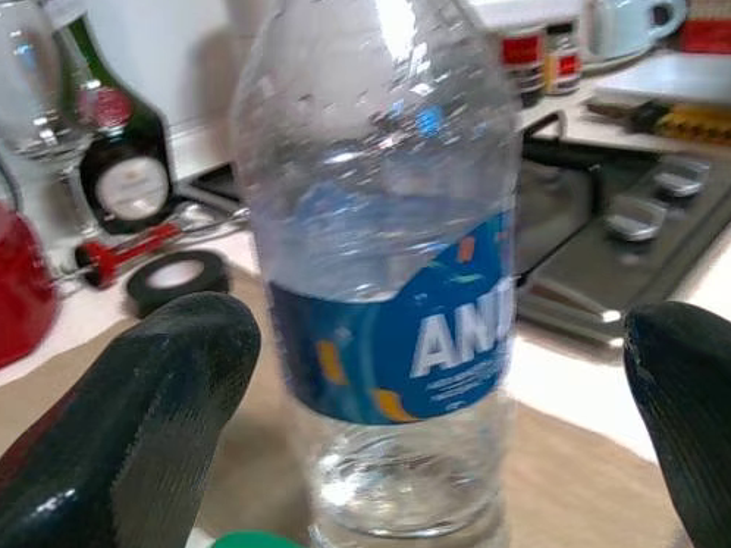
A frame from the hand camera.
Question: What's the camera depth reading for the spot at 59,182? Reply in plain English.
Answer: 51.5 cm, roughly.

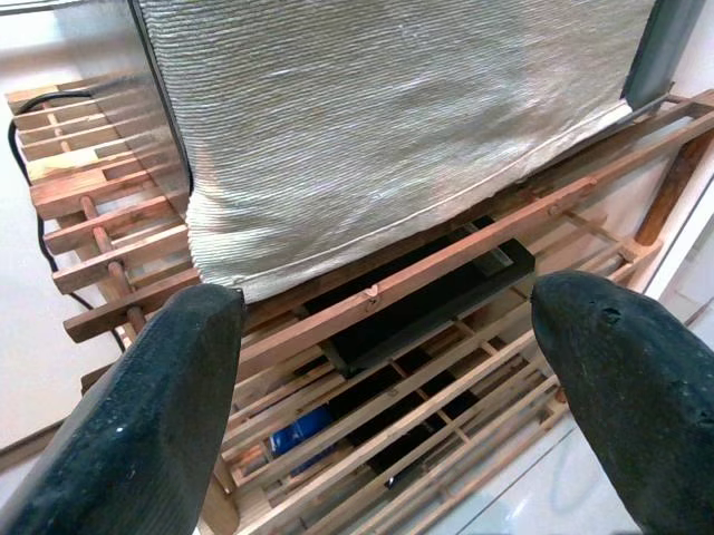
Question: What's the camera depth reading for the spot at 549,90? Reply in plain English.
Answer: 27.7 cm, roughly.

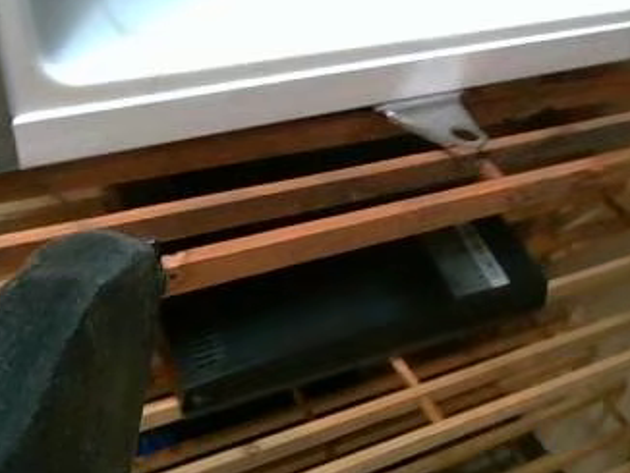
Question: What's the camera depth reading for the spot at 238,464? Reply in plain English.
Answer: 44.5 cm, roughly.

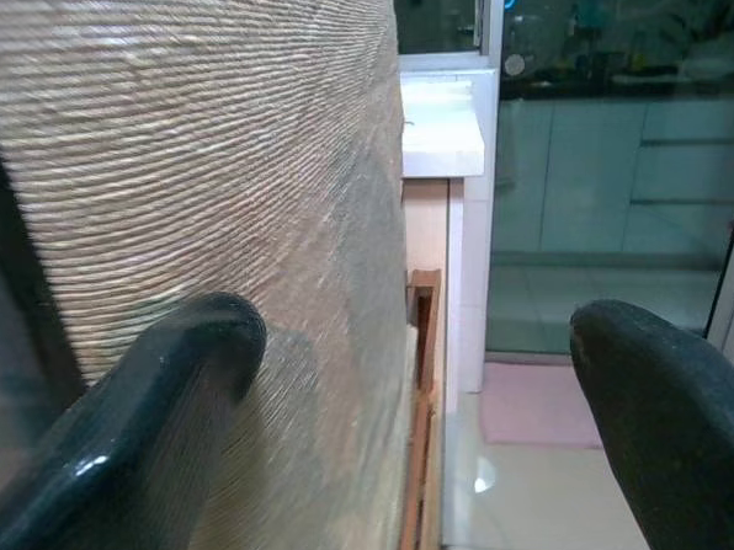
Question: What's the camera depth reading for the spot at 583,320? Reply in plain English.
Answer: 9.6 cm, roughly.

